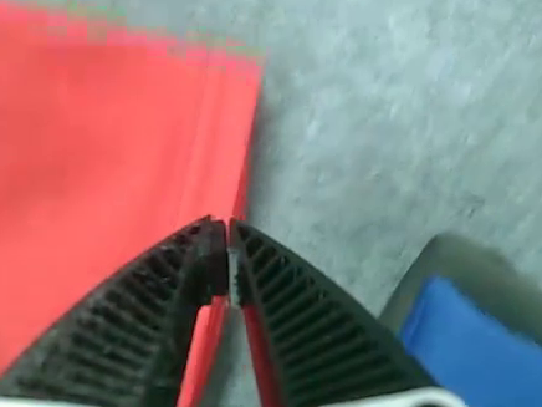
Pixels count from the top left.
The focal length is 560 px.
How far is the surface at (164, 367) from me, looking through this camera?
3.8 inches
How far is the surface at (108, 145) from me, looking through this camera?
7.1 inches
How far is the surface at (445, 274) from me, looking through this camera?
6.7 inches
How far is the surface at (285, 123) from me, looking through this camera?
7.8 inches
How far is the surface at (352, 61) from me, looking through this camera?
7.8 inches
